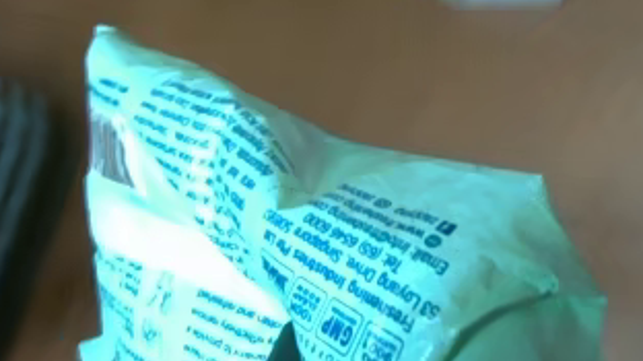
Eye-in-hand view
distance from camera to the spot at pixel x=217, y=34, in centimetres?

59.4 centimetres.

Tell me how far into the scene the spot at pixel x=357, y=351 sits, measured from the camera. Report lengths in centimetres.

7.4 centimetres.

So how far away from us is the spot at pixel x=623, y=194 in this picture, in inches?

15.0 inches.

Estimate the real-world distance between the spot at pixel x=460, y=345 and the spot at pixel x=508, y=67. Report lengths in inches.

15.4 inches.

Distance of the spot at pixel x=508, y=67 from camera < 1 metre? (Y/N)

Y.

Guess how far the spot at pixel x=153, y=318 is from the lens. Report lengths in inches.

4.6 inches.

